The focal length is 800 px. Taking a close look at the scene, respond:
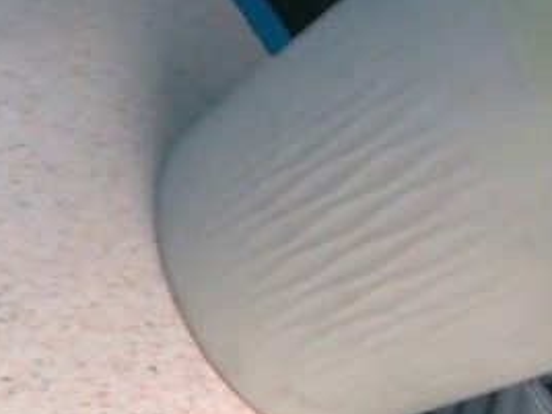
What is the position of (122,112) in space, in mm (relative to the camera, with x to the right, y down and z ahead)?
(-90, -57, 481)

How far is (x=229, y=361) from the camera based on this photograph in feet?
1.440

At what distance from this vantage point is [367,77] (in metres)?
0.367

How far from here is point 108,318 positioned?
410 millimetres

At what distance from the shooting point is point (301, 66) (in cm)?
41.1

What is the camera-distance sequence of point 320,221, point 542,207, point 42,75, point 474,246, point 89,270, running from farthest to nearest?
point 42,75
point 89,270
point 320,221
point 474,246
point 542,207

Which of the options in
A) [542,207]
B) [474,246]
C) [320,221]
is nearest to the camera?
[542,207]

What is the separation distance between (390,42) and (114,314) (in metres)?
0.190

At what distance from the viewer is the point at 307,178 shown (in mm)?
388

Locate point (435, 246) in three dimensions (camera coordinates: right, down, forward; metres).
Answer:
(0.070, 0.017, 0.354)

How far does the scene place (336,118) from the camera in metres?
0.378

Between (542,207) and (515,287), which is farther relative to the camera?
(515,287)

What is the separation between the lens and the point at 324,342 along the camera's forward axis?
0.407m

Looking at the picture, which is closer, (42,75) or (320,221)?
(320,221)

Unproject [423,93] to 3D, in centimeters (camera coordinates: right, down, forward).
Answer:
(6.5, -4.9, 34.5)

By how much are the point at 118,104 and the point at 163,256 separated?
3.85 inches

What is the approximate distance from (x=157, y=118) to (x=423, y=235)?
213 mm

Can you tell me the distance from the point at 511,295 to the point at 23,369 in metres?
0.212

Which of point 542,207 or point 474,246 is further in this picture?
point 474,246

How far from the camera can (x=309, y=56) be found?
1.337 feet

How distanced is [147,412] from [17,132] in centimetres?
15.3

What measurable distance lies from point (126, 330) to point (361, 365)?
0.386 feet

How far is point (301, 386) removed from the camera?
1.422 feet
